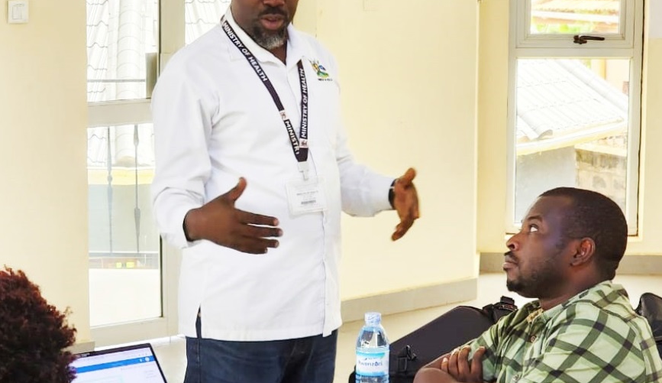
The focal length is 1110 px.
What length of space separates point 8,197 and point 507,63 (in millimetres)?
3760

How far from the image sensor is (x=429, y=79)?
21.0 feet

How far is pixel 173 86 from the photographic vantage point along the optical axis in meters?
2.52

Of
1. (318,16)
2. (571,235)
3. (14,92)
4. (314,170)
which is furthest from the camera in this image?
(318,16)

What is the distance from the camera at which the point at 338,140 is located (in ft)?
9.09

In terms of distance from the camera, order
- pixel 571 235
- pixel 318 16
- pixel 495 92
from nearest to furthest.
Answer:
pixel 571 235, pixel 318 16, pixel 495 92

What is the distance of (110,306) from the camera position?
549 cm

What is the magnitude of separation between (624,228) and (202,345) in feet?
3.19

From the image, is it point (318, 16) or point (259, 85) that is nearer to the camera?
point (259, 85)

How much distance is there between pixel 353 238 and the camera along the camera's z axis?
6.12 m

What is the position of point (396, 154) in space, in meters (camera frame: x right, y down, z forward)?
(0.37, -0.21, 6.31)

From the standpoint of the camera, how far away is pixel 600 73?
7.59 meters

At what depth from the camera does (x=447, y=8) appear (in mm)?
6413

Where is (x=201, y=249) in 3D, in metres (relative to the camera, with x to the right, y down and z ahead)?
(-0.30, 0.13, 2.55)

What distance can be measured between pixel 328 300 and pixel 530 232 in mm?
565

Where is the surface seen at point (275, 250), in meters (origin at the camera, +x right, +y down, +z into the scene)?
(-0.13, 0.14, 2.55)

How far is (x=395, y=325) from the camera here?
238 inches

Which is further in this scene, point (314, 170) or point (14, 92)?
point (14, 92)

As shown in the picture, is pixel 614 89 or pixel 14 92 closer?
pixel 14 92

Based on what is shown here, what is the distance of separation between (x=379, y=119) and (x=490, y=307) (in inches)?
133

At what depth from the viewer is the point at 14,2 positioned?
468 cm

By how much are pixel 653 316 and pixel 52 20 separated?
3036mm

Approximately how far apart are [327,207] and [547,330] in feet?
2.19
